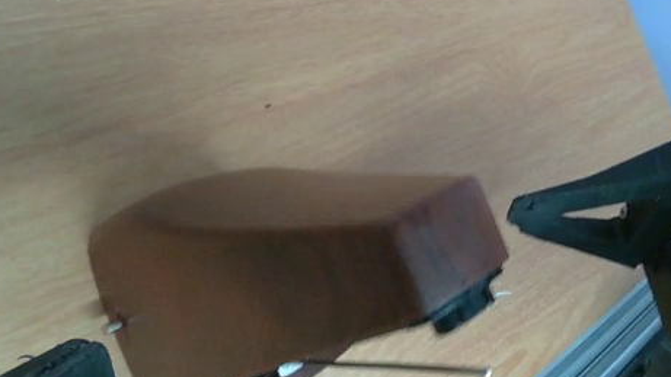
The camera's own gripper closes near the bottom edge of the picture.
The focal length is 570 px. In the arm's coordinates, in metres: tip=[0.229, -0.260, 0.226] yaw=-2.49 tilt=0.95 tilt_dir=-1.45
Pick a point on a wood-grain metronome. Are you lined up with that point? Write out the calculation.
Wood-grain metronome: pixel (240, 274)
Going straight down, the gripper lands at: (107, 362)
Offset right in the picture ≈ 0.009 m
Offset up in the picture ≈ 0.026 m
Picture right, in the arm's axes = (cos(yaw), sin(yaw)) = (cos(-2.49), sin(-2.49)) = (-0.795, -0.606)
Picture up, in the arm's axes = (-sin(yaw), cos(yaw)) = (0.606, -0.795)
Move = offset right × picture right + offset up × picture up = 0.009 × (-0.795, -0.606) + 0.026 × (0.606, -0.795) = (0.009, -0.026) m
Target = tip + move = (0.229, -0.260) + (0.009, -0.026) = (0.238, -0.286) m
Length of the move = √(0.009² + (-0.026)²) = 0.028 m
Lined up (within 0.02 m)? 0.028 ≥ 0.02, so no
